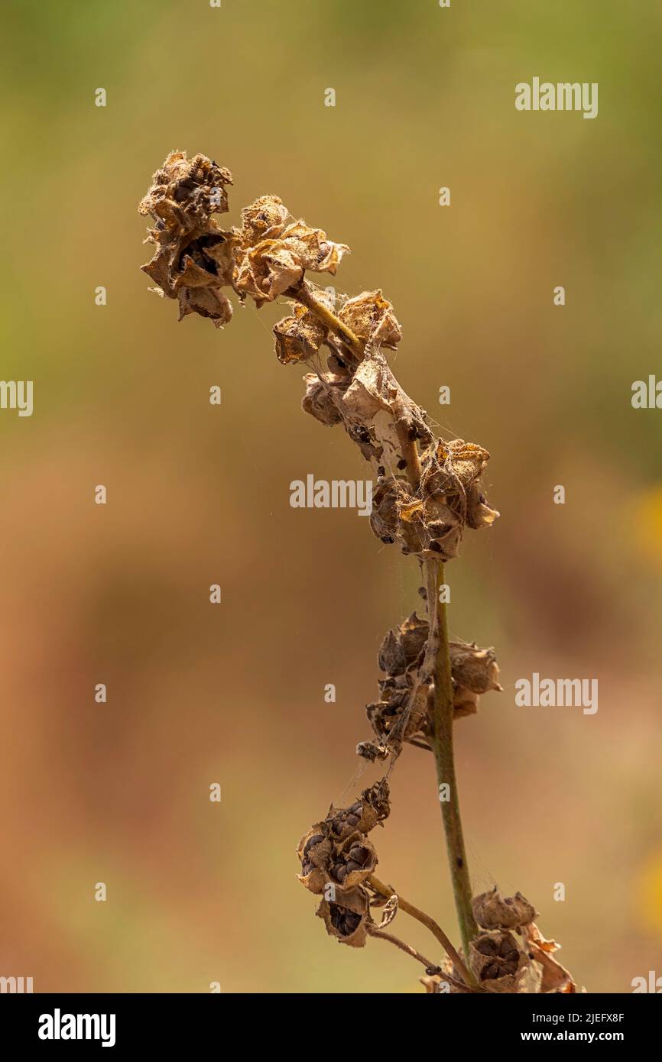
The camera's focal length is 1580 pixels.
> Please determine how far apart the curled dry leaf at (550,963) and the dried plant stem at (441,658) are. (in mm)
About 45 millimetres apart.
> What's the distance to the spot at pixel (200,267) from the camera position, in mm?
192 millimetres, roughly.
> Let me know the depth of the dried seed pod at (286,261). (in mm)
It's about 191 millimetres away.
